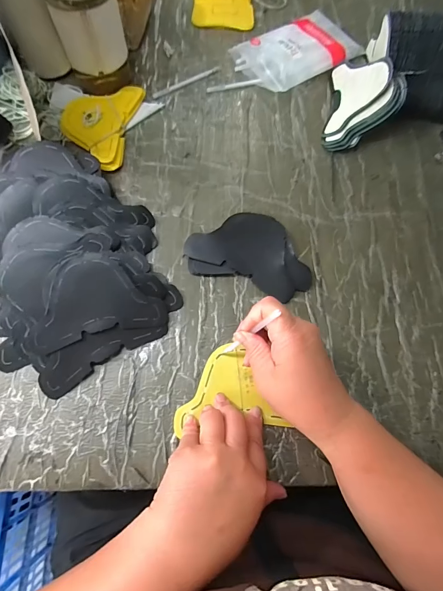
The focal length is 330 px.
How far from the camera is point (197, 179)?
0.43 meters

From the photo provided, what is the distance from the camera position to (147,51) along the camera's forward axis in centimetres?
50.4

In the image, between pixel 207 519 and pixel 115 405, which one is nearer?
pixel 207 519

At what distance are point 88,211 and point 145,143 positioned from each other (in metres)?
0.14

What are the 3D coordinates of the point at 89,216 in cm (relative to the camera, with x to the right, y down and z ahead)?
(-15.0, -9.1, 38.0)

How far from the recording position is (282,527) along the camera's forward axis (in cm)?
34.0

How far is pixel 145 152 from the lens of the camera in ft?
1.46

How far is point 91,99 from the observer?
1.481ft

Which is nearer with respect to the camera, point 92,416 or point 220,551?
point 220,551

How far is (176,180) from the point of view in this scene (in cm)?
43.0

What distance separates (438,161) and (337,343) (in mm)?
296

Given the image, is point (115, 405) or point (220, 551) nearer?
point (220, 551)

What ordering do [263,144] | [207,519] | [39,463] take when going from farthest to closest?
1. [263,144]
2. [39,463]
3. [207,519]

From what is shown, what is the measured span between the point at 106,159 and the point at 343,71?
1.179 ft

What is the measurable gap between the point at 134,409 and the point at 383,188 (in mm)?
406

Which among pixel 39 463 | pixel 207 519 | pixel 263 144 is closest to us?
pixel 207 519

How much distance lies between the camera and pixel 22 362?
0.34 meters

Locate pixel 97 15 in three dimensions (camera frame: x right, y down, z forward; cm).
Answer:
(-14.3, -32.2, 38.3)

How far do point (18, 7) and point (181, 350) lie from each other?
458 mm

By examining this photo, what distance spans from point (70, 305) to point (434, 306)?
1.318 ft

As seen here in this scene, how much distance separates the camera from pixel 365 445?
0.26 metres

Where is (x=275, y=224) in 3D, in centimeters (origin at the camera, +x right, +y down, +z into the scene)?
(6.6, -8.6, 40.2)

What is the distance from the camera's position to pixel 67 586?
0.23m
